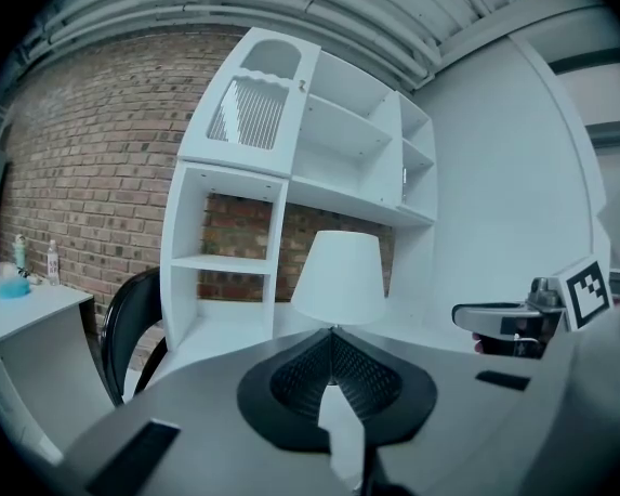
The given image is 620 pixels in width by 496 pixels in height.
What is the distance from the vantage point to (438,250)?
2.866 feet

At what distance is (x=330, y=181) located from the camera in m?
0.709

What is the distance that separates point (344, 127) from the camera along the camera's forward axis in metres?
0.544

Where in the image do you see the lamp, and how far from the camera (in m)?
(344,278), 0.283 m

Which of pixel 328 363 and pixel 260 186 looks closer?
pixel 328 363

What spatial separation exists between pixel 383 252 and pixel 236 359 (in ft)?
3.157

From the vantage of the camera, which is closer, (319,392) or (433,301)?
(319,392)

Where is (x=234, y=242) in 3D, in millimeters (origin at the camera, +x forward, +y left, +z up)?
(653, 315, 24)

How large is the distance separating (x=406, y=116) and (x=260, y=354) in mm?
1092

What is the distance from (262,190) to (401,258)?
766 mm

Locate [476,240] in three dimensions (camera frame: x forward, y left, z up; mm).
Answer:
(650, -926, 34)

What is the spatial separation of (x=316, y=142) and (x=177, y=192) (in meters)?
0.602

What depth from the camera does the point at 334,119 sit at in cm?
51.1

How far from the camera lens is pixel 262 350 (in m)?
0.078

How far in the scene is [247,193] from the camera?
0.520m

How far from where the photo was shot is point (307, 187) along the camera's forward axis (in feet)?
1.527

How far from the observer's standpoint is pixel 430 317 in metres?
0.871

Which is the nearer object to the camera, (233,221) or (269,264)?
(269,264)
